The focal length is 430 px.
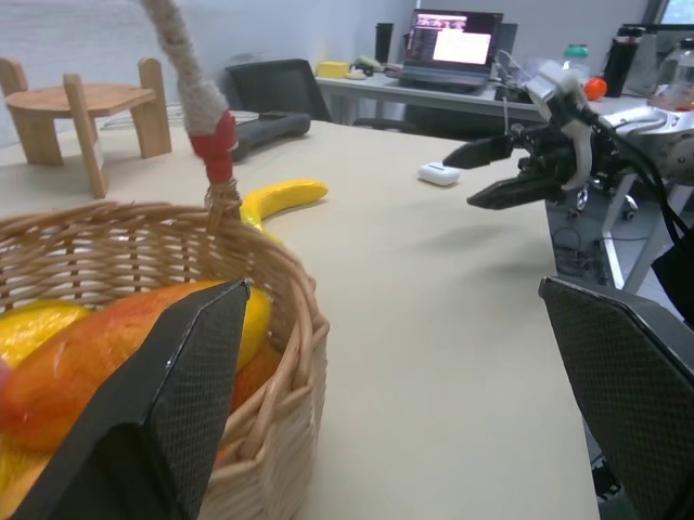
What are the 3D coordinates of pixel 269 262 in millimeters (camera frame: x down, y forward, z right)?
(0, 228, -41)

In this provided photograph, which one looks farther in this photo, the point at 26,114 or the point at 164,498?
the point at 26,114

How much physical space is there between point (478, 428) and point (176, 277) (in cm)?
20.6

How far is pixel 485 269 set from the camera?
1.363 feet

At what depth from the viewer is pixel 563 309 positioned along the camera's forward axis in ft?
0.31

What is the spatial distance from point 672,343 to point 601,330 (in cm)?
1.5

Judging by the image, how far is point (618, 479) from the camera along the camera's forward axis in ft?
0.24

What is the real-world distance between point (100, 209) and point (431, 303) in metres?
0.25

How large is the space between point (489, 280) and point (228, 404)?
0.35m

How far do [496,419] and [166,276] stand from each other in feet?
0.73

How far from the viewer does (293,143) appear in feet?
2.46

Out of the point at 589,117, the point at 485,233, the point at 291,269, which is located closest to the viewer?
the point at 291,269

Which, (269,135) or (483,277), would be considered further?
(269,135)

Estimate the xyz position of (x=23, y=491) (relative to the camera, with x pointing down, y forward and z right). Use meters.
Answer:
(0.080, 0.149, -0.113)

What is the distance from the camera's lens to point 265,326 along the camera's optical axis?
21.3 centimetres

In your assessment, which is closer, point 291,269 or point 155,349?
point 155,349

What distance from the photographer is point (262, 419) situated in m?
0.13

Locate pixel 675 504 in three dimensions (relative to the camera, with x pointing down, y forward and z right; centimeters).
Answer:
(3.5, 6.2, 4.8)

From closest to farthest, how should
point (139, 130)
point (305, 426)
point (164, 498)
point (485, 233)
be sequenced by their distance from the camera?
point (164, 498), point (305, 426), point (485, 233), point (139, 130)

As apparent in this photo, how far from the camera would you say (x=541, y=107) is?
37.8cm

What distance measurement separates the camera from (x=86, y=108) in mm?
463

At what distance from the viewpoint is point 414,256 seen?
42.8 centimetres

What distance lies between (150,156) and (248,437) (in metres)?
0.62
